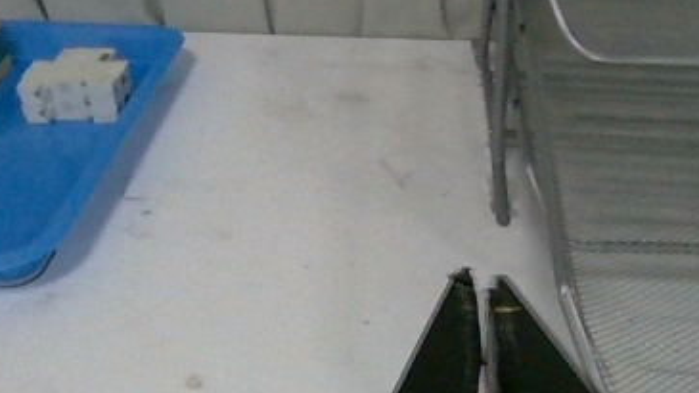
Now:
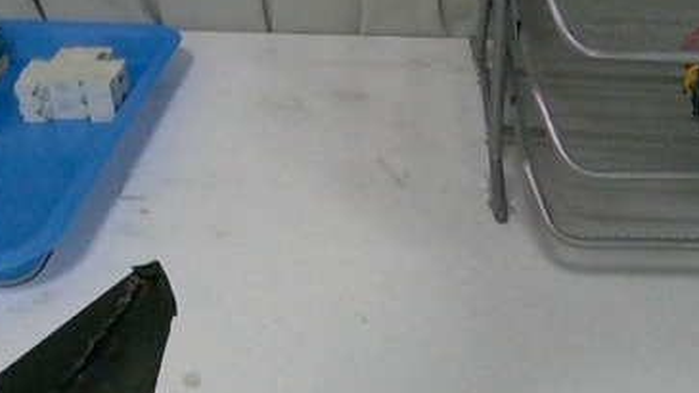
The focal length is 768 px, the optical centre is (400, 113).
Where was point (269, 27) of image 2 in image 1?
[271, 29]
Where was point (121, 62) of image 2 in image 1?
[124, 63]
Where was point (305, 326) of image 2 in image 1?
[306, 328]
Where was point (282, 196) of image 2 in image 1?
[284, 198]
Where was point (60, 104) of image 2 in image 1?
[63, 105]
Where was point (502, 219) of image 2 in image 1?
[504, 222]
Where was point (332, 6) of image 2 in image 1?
[334, 8]
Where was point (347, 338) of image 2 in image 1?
[348, 340]
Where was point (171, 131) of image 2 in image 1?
[173, 132]
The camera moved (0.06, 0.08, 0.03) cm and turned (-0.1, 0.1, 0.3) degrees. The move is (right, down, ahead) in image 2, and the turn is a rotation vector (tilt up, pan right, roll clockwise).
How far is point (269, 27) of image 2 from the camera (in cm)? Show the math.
Match in image 1: (271, 29)
Lens distortion: small
With the camera's turn undone = (271, 29) rotated by (0.1, -0.1, -0.3) degrees = (269, 28)
Parallax in y = 28 − 27 = 1 px, too small to triangulate
Estimated depth ≈ 74.3 cm
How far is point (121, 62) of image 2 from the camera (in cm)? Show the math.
Match in image 1: (124, 63)
Lens distortion: small
With the camera's turn undone = (124, 63) rotated by (0.1, -0.1, -0.3) degrees = (122, 63)
Parallax in x = 122 − 121 = 1 px, too small to triangulate
Estimated depth ≈ 60.7 cm
